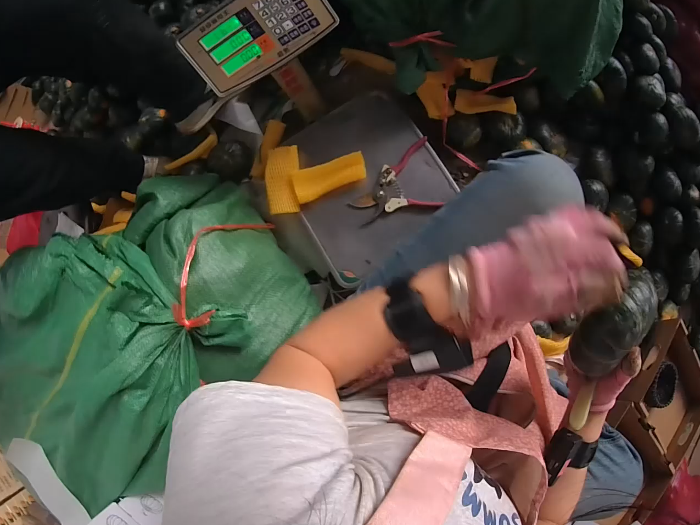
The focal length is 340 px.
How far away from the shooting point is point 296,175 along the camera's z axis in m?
0.630

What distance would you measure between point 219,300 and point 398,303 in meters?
0.345

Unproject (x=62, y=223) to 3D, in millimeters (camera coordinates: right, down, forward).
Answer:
(-711, -115, 605)

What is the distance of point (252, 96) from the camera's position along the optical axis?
745 mm

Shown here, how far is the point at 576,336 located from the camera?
0.810 feet

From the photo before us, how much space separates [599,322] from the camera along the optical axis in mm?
222

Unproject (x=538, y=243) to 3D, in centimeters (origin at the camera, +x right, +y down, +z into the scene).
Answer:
(13.6, -1.5, 21.6)

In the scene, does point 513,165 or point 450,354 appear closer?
point 450,354

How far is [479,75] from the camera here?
1.772 ft

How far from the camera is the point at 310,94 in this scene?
0.647 meters

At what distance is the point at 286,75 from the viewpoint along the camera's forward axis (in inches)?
22.27

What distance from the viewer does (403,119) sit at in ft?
2.102

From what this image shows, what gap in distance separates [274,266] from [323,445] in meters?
0.461

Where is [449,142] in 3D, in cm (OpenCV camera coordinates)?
(21.6, -26.1, 67.3)

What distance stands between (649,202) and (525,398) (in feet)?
1.988

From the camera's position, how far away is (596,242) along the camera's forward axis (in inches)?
7.82

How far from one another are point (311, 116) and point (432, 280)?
0.573m

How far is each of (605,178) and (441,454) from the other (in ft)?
2.394

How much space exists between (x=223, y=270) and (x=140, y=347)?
190 millimetres
